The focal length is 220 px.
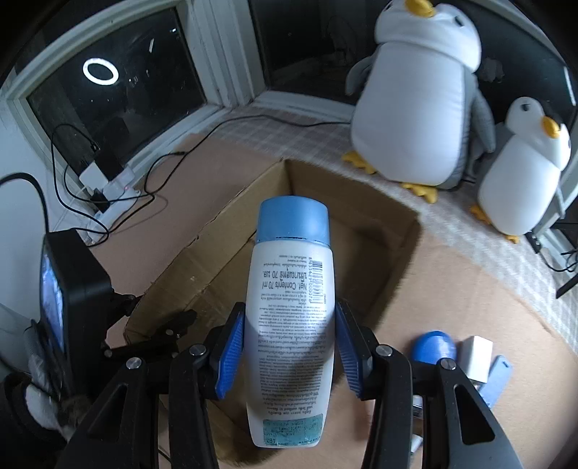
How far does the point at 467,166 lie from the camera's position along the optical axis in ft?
0.893

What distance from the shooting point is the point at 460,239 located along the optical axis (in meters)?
0.232

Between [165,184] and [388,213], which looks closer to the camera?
[388,213]

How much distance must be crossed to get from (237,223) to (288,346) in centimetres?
16.2

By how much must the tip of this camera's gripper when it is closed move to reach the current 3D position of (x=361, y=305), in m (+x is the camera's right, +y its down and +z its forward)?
(0.067, 0.017, 0.074)

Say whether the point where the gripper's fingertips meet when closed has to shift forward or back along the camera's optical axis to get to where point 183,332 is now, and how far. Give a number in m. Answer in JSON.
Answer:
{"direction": "forward", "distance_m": 0.057}

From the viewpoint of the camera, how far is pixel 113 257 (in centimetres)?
28.2

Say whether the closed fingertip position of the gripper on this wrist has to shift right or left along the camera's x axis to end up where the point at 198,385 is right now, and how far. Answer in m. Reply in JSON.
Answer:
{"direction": "left", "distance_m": 0.032}

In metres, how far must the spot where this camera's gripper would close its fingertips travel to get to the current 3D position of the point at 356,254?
0.128

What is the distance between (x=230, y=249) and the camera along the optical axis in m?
0.242

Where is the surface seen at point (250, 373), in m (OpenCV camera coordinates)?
(-0.020, 0.062, 0.099)

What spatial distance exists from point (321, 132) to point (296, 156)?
85 mm

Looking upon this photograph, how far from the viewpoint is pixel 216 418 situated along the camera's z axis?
0.154 metres

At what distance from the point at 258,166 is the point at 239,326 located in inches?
11.09

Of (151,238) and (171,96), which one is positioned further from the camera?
(171,96)

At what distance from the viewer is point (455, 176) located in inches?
9.11

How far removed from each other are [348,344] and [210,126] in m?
0.523

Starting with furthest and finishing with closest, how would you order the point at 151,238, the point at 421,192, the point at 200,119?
1. the point at 200,119
2. the point at 151,238
3. the point at 421,192

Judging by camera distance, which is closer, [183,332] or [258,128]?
[183,332]

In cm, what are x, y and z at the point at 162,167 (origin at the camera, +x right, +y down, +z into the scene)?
(-25.7, -16.6, 37.3)

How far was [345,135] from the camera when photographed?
0.354 meters

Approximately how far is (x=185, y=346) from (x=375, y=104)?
1.173 ft

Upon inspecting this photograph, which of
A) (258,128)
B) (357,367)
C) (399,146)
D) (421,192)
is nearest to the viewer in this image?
(357,367)

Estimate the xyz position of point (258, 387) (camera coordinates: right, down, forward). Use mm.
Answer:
(-16, 68, 94)

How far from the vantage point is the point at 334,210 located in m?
0.251

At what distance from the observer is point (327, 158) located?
32.5 cm

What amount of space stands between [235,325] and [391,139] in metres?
0.261
